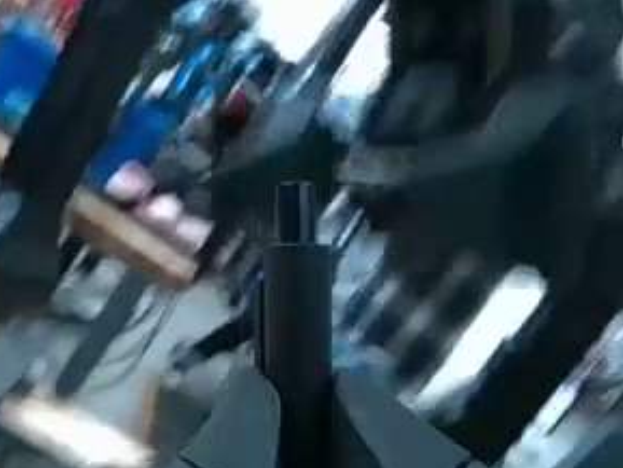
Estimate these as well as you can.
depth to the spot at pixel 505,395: 46.3 centimeters
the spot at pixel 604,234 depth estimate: 27.4 centimeters
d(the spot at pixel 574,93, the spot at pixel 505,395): 25.7 centimeters
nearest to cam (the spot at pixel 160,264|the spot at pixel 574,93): the spot at pixel 574,93
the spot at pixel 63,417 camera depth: 54.5 centimeters
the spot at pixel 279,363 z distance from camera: 9.8 centimeters
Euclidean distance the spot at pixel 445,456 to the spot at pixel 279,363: 3.0 centimeters
